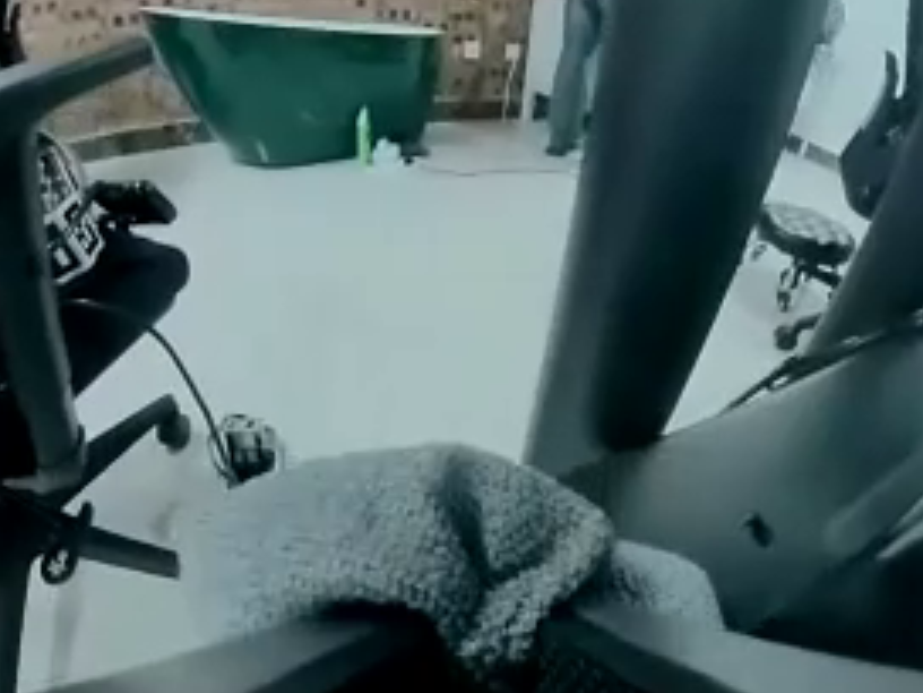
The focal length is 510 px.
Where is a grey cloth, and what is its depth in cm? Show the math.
Pixel: (422, 524)
Opposite edges: (438, 638), (467, 446)
Span in pixels = sqrt((467 - 438)**2 + (638 - 446)**2) = 194 px
True span ~ 4.0 cm
Distance from the camera = focal length * true span / span in pixels = 510 * 4.0 / 194 = 10.5 cm
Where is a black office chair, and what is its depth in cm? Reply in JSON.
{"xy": [22, 304], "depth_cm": 30.4}
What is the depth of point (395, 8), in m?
2.267
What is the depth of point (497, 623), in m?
0.096
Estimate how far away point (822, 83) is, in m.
2.534
